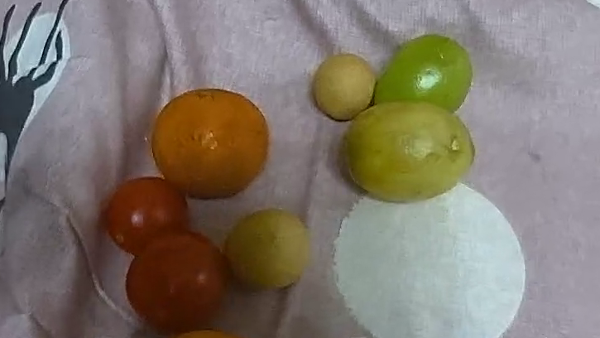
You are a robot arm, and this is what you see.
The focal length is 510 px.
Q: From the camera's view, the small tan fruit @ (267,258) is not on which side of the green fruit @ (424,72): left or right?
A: Right.
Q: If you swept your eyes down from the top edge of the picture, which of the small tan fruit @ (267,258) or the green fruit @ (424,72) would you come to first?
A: The green fruit.
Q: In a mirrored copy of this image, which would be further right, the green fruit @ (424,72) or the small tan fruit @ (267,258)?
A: The small tan fruit.
